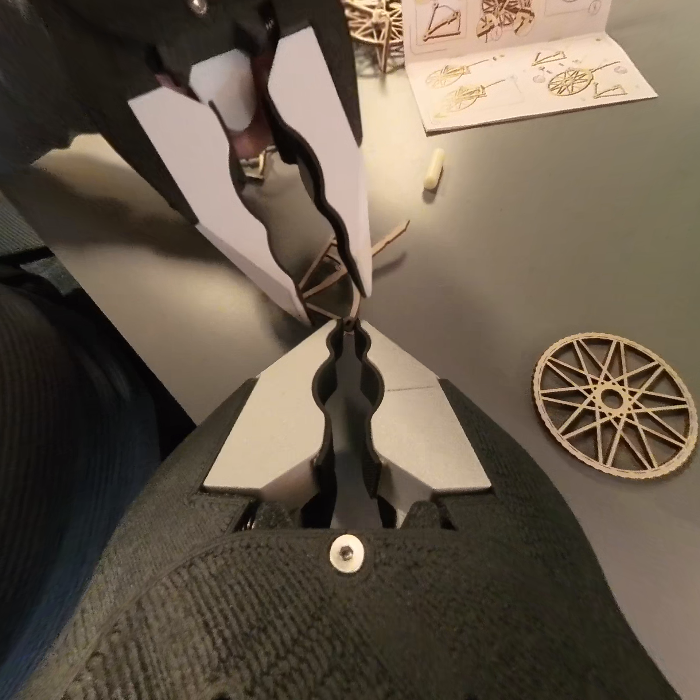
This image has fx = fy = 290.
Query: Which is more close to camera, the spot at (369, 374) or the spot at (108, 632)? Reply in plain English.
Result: Comparing the spot at (369, 374) and the spot at (108, 632), the smaller distance from the camera belongs to the spot at (108, 632).
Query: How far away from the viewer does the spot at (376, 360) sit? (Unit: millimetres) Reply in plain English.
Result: The estimated depth of the spot at (376, 360) from the camera is 105 millimetres.
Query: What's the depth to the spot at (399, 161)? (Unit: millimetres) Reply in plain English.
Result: The spot at (399, 161) lies at roughly 205 millimetres from the camera.
